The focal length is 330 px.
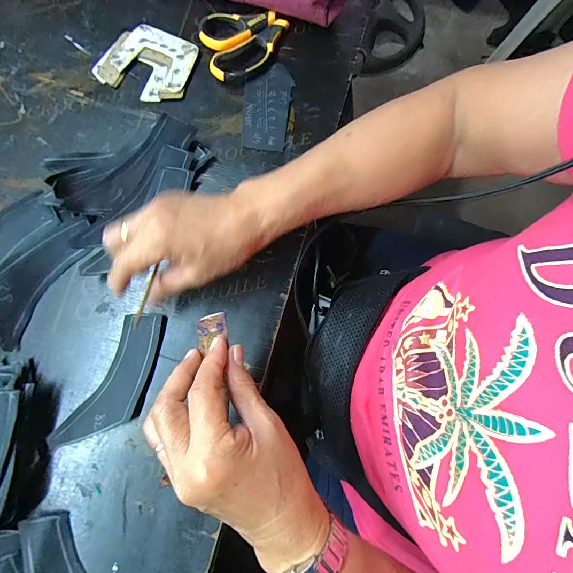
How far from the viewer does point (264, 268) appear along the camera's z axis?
33.4 centimetres

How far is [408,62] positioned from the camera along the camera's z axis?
1272mm

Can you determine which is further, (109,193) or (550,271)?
(109,193)

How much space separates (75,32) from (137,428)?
0.45 metres

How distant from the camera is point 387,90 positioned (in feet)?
4.06

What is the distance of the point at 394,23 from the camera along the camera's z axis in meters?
1.25

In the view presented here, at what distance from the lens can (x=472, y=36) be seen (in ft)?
4.09

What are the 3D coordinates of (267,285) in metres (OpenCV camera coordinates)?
(-0.019, -0.001, 0.331)

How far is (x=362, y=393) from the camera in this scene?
1.039 feet

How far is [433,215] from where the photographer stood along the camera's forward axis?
598mm

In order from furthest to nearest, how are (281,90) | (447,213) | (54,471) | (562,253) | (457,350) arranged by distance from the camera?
(447,213), (281,90), (54,471), (457,350), (562,253)

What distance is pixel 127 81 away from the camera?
1.227ft

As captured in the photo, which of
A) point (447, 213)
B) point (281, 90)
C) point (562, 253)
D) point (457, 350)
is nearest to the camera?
point (562, 253)

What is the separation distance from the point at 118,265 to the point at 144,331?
0.266 feet

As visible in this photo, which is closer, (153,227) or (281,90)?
(153,227)

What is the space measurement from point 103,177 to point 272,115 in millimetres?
188

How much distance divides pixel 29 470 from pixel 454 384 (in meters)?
0.34

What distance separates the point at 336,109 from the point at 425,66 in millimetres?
1202

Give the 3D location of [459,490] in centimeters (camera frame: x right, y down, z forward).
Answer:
(9.8, 11.6, 18.8)

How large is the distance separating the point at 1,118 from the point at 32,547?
41.8 centimetres

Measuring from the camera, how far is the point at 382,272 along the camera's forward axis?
393 mm

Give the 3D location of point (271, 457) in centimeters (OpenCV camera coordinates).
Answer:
(-0.9, 10.3, 20.0)

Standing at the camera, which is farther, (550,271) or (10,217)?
(10,217)
